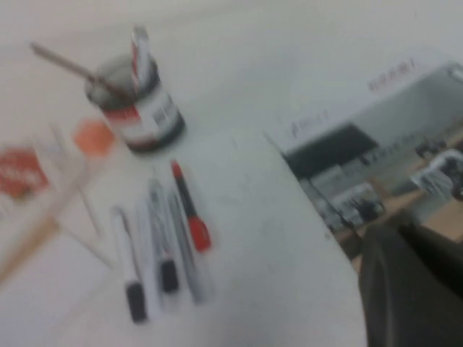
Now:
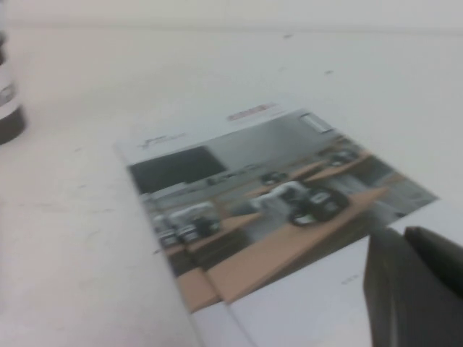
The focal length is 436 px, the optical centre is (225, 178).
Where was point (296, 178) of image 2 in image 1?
[454, 146]
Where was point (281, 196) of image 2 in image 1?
[441, 169]
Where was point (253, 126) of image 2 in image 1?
[398, 90]
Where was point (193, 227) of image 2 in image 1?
[357, 211]
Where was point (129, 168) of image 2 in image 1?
[283, 154]
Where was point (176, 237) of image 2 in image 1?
[343, 222]
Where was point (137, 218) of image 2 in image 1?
[302, 206]
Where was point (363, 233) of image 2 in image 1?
out of view
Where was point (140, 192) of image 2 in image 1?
[298, 178]
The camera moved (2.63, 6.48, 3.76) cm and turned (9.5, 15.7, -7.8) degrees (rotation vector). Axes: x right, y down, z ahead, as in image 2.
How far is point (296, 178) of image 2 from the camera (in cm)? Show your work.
Match in image 1: (454, 146)
Lens distortion: small
With the camera's turn undone = (454, 146) rotated by (-9.5, -15.7, 7.8) degrees = (316, 239)
Shift in y = 239 - 178 = 61 px
Pixels from centre = 239 - 178 = 61 px
Depth = (focal length * move down - pixels from centre * move ahead) / shift = (436 * 6.48 - 61 * 3.76) / 61 = (2825.28 - 229.36) / 61 = 2595.92 / 61 = 42.6 cm
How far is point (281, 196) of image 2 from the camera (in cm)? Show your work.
Match in image 1: (441, 169)
Lens distortion: small
With the camera's turn undone = (441, 169) rotated by (-9.5, -15.7, 7.8) degrees = (304, 259)
Shift in y = 259 - 196 = 63 px
Pixels from centre = 259 - 178 = 81 px
Depth = (focal length * move down - pixels from centre * move ahead) / shift = (436 * 6.48 - 81 * 3.76) / 63 = (2825.28 - 304.56) / 63 = 2520.72 / 63 = 40.0 cm
